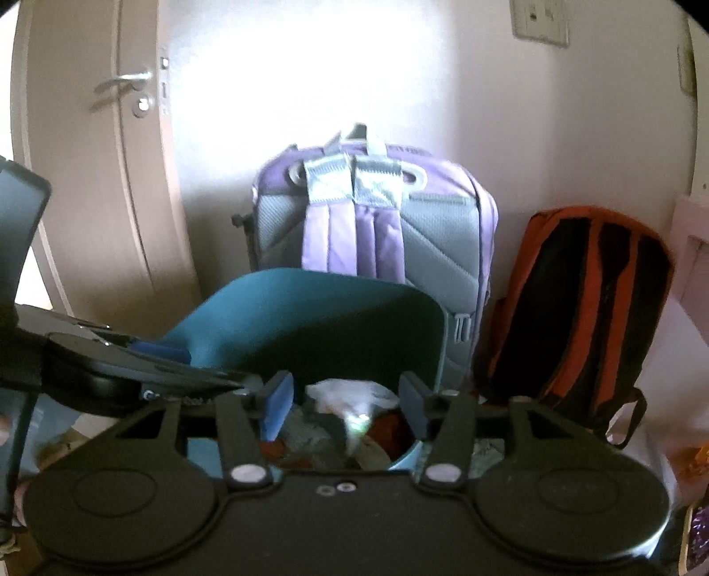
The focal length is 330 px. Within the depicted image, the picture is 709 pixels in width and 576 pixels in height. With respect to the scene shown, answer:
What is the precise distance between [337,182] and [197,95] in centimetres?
50.1

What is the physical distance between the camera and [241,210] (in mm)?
665

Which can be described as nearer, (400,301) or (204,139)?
(400,301)

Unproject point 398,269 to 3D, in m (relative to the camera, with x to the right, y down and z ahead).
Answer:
(0.051, -0.035, 0.343)

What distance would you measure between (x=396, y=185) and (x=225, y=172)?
0.468 metres

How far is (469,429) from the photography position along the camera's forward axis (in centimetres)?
7.3

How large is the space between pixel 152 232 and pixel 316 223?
51.5 cm

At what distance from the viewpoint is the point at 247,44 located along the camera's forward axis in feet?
1.530

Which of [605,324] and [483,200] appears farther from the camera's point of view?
[605,324]

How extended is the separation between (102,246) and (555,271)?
100.1cm

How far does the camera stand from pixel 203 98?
55.4 centimetres

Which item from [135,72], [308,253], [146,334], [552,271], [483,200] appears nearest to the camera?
[483,200]

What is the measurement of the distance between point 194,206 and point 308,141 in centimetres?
34.1

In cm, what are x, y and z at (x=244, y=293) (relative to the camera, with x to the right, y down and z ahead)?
(-11.2, -0.9, 34.2)

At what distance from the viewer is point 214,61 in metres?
0.503

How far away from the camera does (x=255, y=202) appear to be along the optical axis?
392mm

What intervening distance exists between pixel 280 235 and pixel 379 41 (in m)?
0.353

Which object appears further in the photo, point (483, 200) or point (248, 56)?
point (248, 56)

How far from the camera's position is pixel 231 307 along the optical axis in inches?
13.03

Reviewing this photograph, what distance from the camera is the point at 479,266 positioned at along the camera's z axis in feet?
1.155

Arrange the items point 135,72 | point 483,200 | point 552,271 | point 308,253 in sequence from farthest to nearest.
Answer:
point 135,72 → point 552,271 → point 308,253 → point 483,200

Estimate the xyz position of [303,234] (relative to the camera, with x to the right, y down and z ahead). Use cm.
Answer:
(-5.1, -7.4, 35.2)

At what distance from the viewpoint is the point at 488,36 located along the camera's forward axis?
33.3 centimetres
